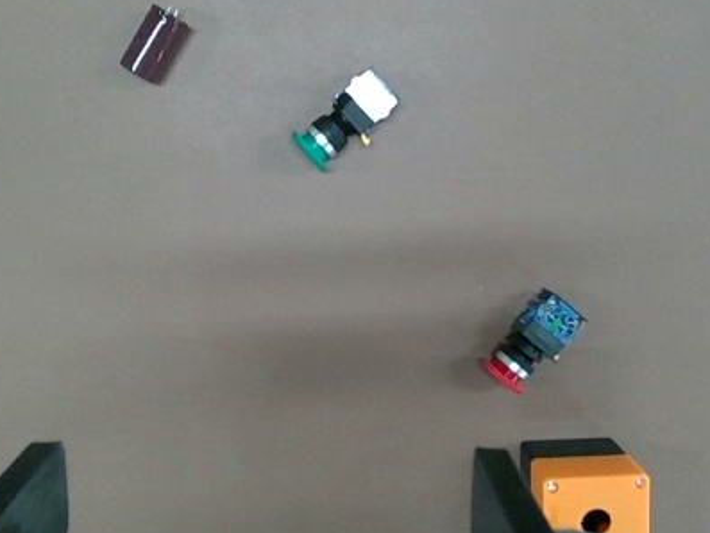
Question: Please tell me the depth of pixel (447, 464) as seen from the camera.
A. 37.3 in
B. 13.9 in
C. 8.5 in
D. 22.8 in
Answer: D

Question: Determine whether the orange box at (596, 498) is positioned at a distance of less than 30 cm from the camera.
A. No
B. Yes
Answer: A

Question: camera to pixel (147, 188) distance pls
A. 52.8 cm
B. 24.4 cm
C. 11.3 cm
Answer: A

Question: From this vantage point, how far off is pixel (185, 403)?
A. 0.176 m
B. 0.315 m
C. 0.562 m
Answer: C

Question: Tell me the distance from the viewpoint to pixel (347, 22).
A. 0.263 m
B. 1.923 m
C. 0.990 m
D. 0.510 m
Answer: D

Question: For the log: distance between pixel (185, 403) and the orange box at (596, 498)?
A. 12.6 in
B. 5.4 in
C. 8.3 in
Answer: A

